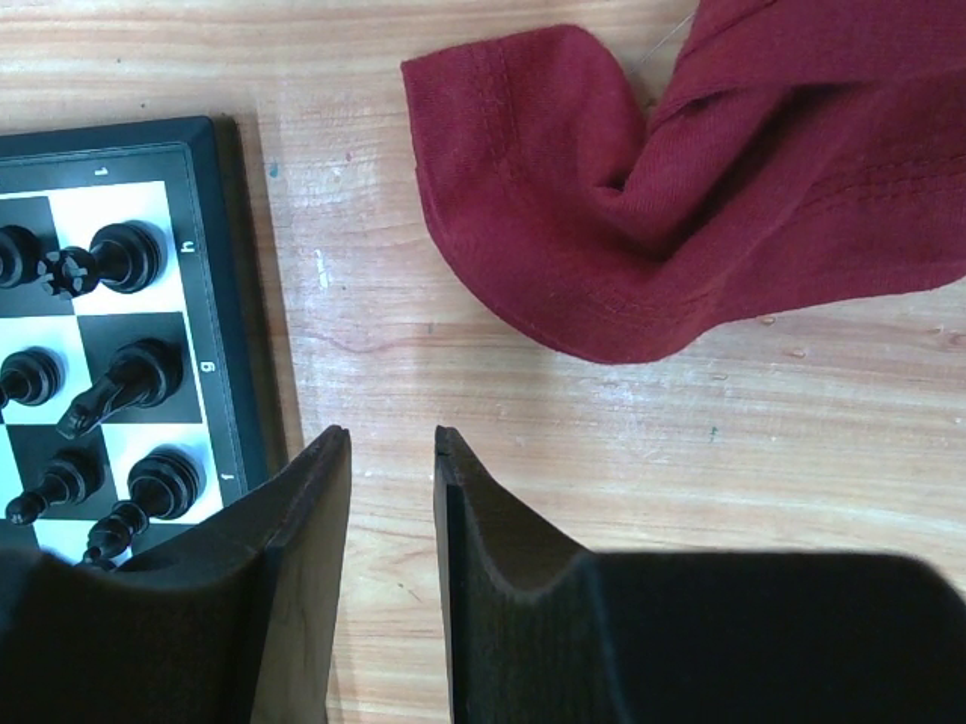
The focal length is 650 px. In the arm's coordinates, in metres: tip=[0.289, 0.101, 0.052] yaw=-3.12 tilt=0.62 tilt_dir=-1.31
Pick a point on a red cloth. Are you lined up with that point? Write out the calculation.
Red cloth: at (882, 89)
Where the gripper would land if lowered straight down: (416, 395)
Offset right in the picture: about 0.083 m
Offset up in the picture: about 0.072 m
Picture right, in the arm's axes = (cos(yaw), sin(yaw)) = (cos(-3.12), sin(-3.12)) = (-1.000, -0.022)
Picture up, in the arm's axes = (-sin(yaw), cos(yaw)) = (0.022, -1.000)
Move = offset right * picture right + offset up * picture up = 0.083 * (-1.000, -0.022) + 0.072 * (0.022, -1.000) = (-0.081, -0.074) m
Target = tip + move = (0.289, 0.101) + (-0.081, -0.074) = (0.208, 0.027) m
Length of the move = sqrt((-0.081)^2 + (-0.074)^2) = 0.110 m
Lined up (within 0.02 m)? 0.110 >= 0.02, so no
